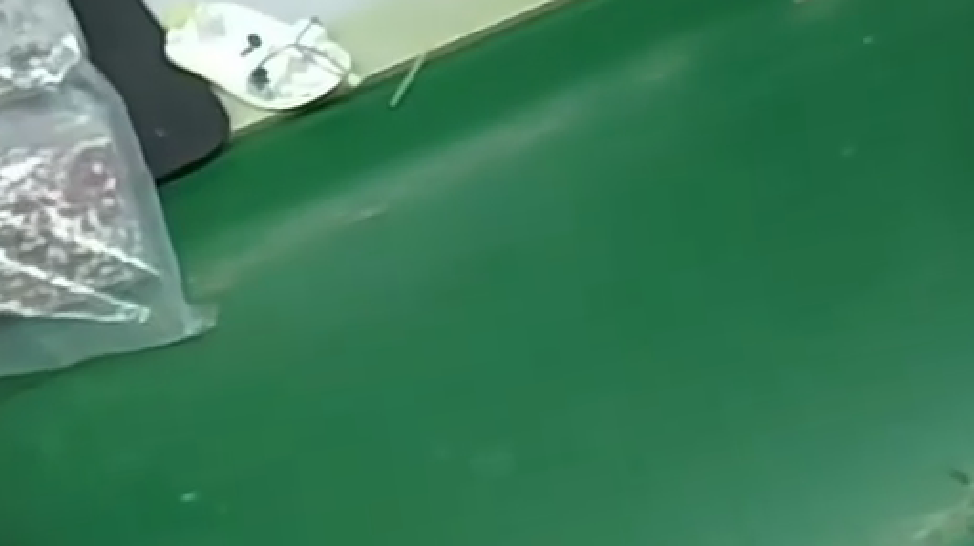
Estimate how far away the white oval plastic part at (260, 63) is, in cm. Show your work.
Endpoints: (165, 38), (358, 78)
Actual size ≈ 10.4 cm
Apparent size = √((358 − 165)² + (78 − 38)²) = 197 px
Focal length ≈ 1150 px
Depth = focal length × actual size ÷ apparent size = 1150 × 10.4 ÷ 197 = 60.7 cm
